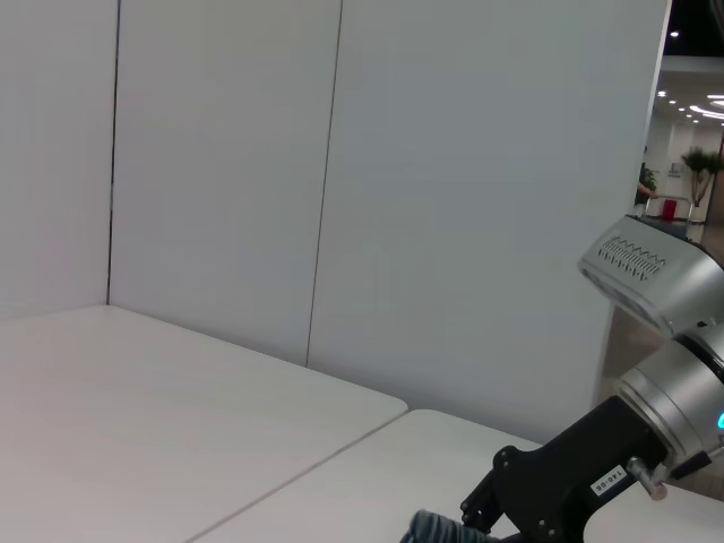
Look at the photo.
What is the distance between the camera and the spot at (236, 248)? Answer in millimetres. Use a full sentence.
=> The spot at (236, 248) lies at roughly 1015 millimetres from the camera.
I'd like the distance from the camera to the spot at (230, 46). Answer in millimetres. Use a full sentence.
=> Along the camera's viewing axis, the spot at (230, 46) is 965 millimetres out.
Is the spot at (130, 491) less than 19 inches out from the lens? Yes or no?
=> no
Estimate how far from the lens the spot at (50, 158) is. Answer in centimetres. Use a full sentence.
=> The spot at (50, 158) is at a depth of 100.9 centimetres.
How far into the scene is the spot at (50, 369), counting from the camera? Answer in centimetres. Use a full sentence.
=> From where the picture was taken, the spot at (50, 369) is about 86.4 centimetres away.
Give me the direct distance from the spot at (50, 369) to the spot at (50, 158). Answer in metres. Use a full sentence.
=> Measured point to point, the spot at (50, 369) and the spot at (50, 158) are 0.327 metres apart.
